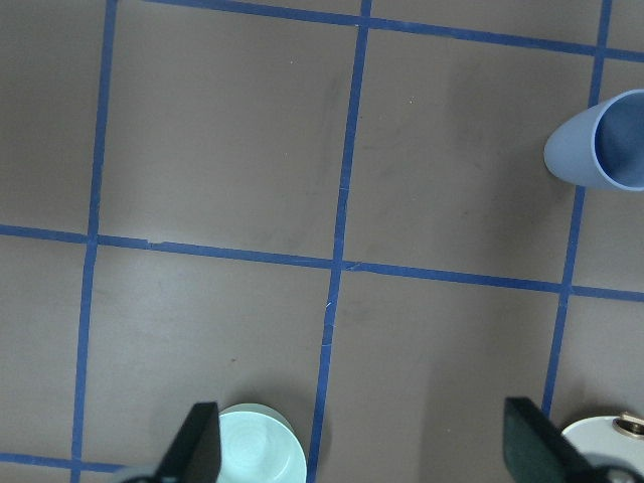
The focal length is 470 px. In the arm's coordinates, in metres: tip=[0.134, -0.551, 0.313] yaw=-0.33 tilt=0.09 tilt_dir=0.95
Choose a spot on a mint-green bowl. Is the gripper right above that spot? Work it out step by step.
Mint-green bowl: pixel (257, 448)
Spot straight below the gripper: (329, 290)
Gap right in the picture ≈ -0.080 m
Gap up in the picture ≈ -0.165 m
Picture right, in the arm's axes = (cos(yaw), sin(yaw)) = (cos(-0.33), sin(-0.33)) = (0.946, -0.324)
Picture up, in the arm's axes = (-sin(yaw), cos(yaw)) = (0.324, 0.946)
Move = gap right · picture right + gap up · picture up = -0.080 · (0.946, -0.324) + (-0.165) · (0.324, 0.946) = (-0.129, -0.130) m
Goal = tip + move = (0.134, -0.551) + (-0.129, -0.130) = (0.005, -0.681) m
Distance to move = √((-0.129)² + (-0.130)²) = 0.183 m
Lined up (within 0.02 m)? 0.183 ≥ 0.02, so no
